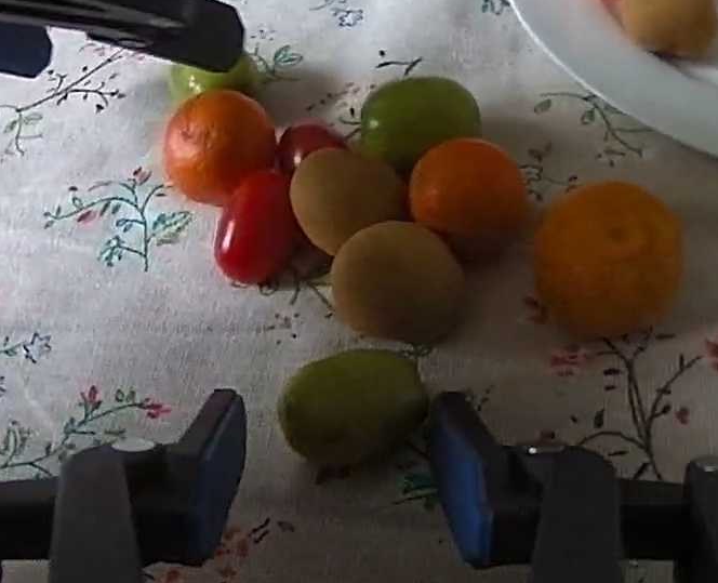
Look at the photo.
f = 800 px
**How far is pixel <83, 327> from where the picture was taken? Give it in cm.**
21.2 centimetres

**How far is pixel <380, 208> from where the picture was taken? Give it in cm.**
19.5 centimetres

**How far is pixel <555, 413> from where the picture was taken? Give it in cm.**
17.1 centimetres

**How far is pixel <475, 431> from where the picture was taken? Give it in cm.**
11.8 centimetres

